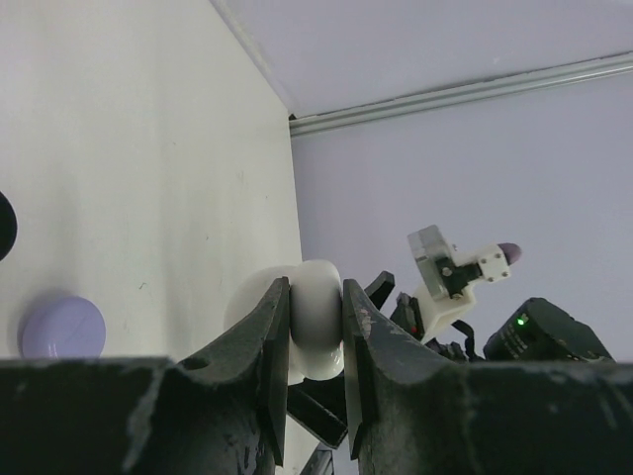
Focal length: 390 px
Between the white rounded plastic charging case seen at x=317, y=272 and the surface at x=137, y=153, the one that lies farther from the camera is the surface at x=137, y=153.
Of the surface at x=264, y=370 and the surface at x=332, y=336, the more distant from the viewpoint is the surface at x=332, y=336.
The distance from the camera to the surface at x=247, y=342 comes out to 0.086 m.
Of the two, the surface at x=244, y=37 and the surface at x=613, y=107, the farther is the surface at x=613, y=107.
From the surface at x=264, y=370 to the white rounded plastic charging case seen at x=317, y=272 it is 0.067 m.
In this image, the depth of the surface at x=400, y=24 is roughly 0.620 m.
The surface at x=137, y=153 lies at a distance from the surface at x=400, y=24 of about 0.486 m.
